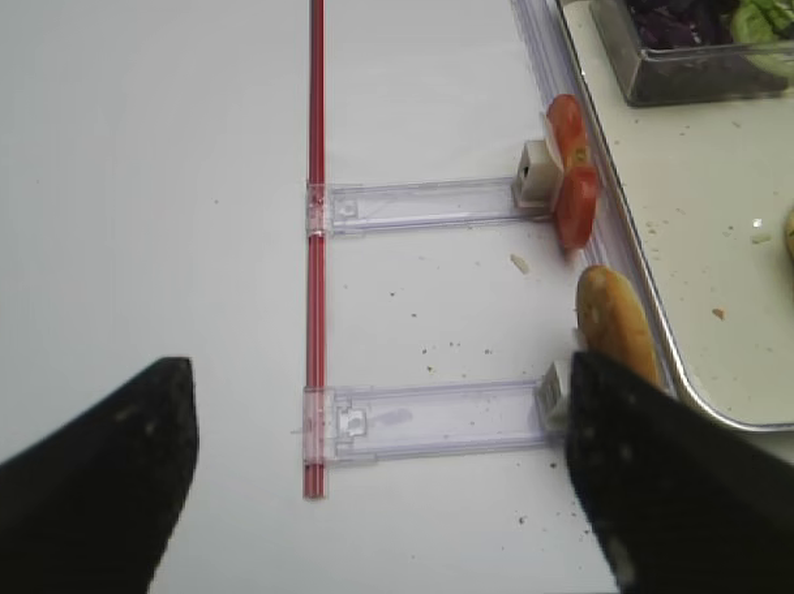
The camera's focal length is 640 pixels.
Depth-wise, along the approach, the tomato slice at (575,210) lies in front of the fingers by 22.8 cm.
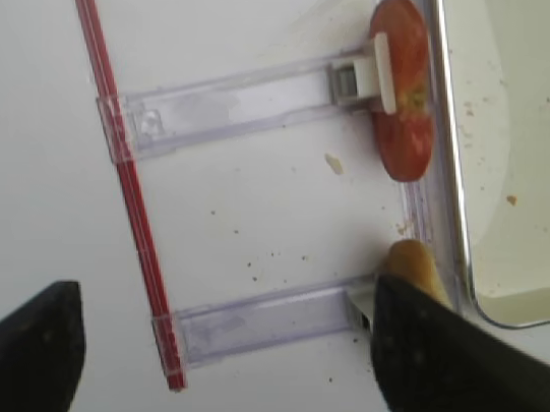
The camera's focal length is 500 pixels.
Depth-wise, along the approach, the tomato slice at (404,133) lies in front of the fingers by 13.8 cm.
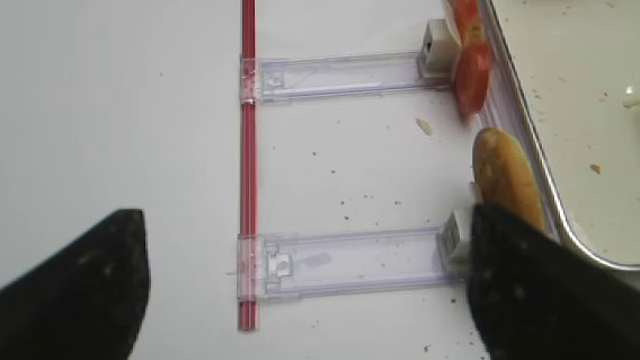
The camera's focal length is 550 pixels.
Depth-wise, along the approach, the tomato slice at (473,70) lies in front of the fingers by 22.4 cm.
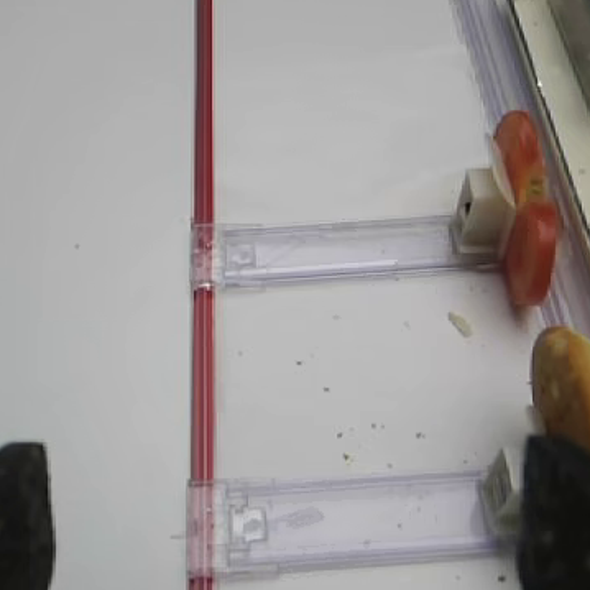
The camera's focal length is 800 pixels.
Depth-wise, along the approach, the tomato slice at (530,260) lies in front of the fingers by 22.5 cm.
